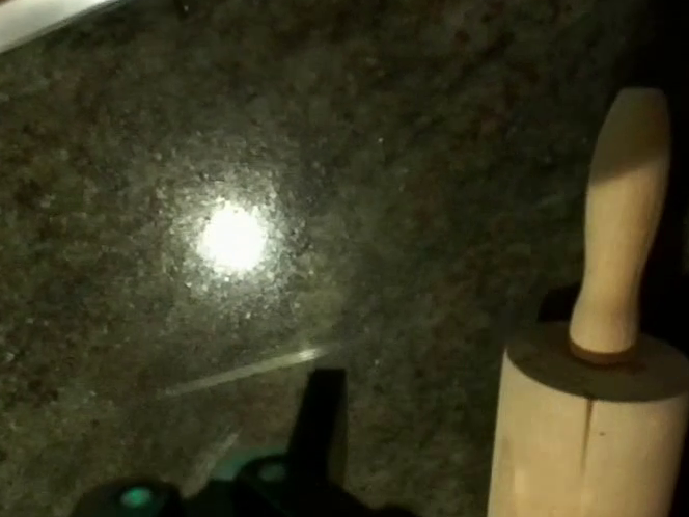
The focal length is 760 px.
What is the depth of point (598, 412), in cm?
23.3
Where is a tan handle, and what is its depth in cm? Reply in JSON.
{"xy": [631, 156], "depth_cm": 24.0}
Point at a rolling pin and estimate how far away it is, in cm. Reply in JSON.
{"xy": [594, 379], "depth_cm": 24.3}
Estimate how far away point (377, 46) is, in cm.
25.9
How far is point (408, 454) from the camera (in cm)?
32.3
